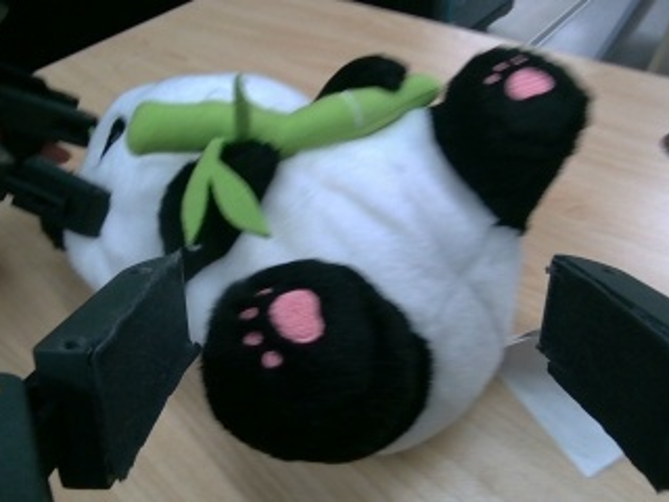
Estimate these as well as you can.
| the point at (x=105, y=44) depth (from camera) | 497 millimetres |
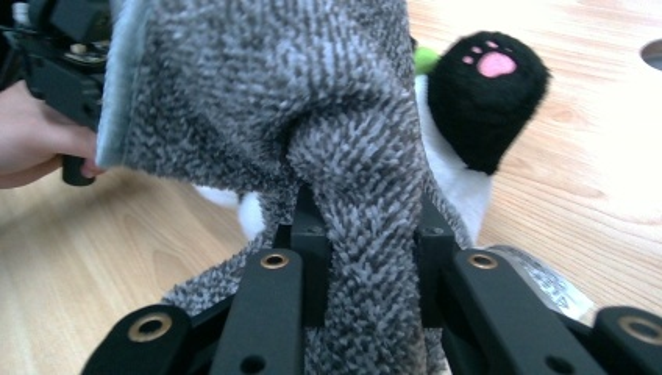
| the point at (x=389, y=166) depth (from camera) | 77 millimetres |
